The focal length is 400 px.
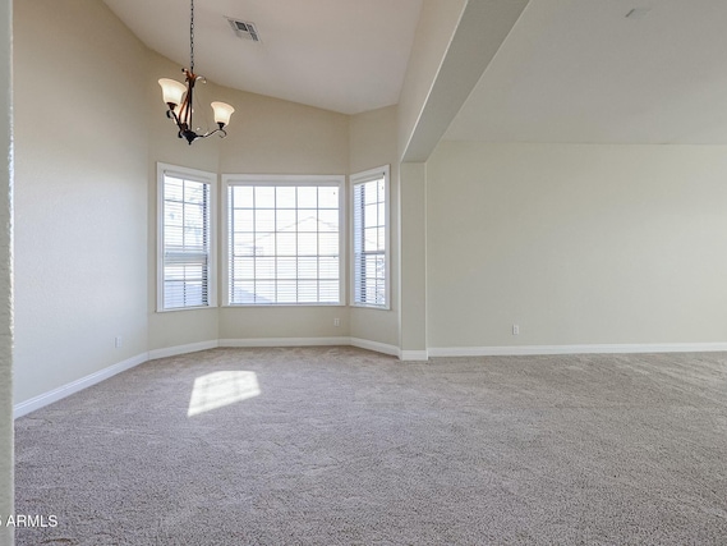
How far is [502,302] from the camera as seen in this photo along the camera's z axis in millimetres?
5137

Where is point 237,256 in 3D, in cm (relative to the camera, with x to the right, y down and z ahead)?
(-176, -23, 556)

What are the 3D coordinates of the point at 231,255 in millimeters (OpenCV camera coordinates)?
(-1822, -247, 5547)

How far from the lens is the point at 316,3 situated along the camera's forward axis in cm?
330

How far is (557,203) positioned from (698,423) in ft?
10.2

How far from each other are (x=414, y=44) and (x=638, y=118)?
2.74 m

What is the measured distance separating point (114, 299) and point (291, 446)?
2.88 meters

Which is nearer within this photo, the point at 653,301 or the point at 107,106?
the point at 107,106

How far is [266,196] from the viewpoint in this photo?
558cm

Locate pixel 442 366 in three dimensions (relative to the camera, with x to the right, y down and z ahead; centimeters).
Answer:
(92, 108, 455)

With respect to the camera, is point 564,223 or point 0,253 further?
point 564,223

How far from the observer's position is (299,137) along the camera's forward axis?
555cm

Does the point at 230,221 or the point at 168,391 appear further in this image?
the point at 230,221

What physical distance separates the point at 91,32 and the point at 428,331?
4.79 meters

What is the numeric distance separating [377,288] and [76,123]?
11.9 feet

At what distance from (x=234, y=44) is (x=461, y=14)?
314 centimetres

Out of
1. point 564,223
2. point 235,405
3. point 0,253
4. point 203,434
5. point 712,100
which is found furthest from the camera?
point 564,223

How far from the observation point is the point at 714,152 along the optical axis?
5191mm

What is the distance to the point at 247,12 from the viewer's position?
3.55m

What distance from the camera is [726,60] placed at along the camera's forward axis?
10.4 feet

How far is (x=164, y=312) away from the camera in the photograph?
4927 mm

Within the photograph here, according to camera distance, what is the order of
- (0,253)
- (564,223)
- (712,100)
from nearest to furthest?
(0,253), (712,100), (564,223)

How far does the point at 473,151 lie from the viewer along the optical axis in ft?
16.9
